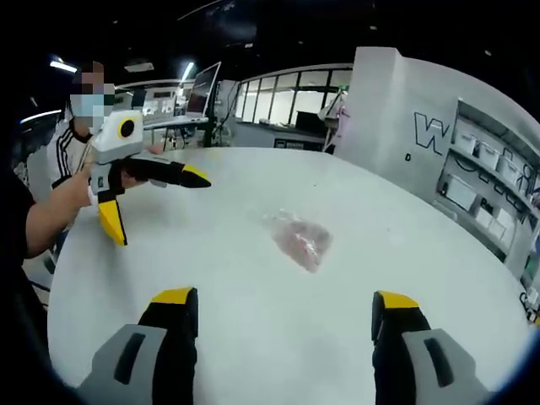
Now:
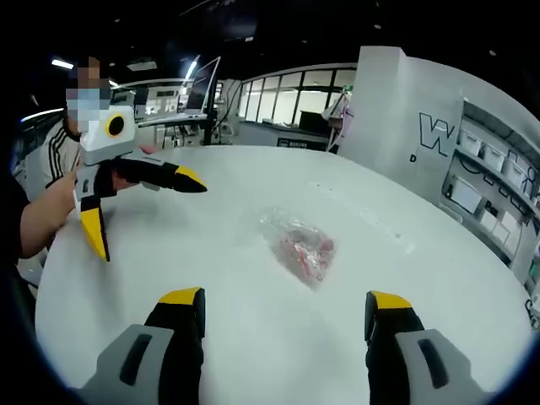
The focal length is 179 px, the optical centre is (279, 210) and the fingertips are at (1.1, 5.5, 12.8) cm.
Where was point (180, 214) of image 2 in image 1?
[185, 211]
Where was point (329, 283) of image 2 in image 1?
[325, 274]
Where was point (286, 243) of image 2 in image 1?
[287, 238]
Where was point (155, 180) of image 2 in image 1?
[163, 177]
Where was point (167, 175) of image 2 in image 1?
[174, 172]
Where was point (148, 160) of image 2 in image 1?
[156, 160]
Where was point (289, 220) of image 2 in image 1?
[289, 218]
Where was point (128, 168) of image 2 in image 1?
[137, 167]
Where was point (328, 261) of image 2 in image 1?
[324, 254]
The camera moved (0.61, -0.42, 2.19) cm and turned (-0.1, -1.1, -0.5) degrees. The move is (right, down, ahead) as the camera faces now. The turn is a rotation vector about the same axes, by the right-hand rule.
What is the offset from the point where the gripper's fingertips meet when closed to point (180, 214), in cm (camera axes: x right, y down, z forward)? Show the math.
Same point in image 1: (185, 211)
Lens distortion: too large to triangulate
Estimated depth ≈ 24.1 cm
Right of the camera ≈ -15.1 cm
Down from the camera ≈ 0.7 cm
From the fingertips = (right, down, depth) - fingertips = (-15.1, 0.7, 24.1) - (1.1, 5.5, 12.8) = (-16.2, -4.8, 11.3) cm
Between the fingers? no
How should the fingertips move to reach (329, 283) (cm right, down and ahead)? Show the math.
Same point in image 1: (325, 274)
Lens distortion: small
With the camera's turn undone = (325, 274) rotated by (0.1, 1.1, 0.5) degrees = (328, 274)
Disparity in y = 274 - 283 = -9 px, too small to triangulate
Estimated depth ≈ 18.6 cm
Right of the camera ≈ 5.7 cm
Down from the camera ≈ 8.3 cm
From the fingertips = (right, down, depth) - fingertips = (5.7, 8.3, 18.6) - (1.1, 5.5, 12.8) = (4.6, 2.8, 5.8) cm
Between the fingers? no
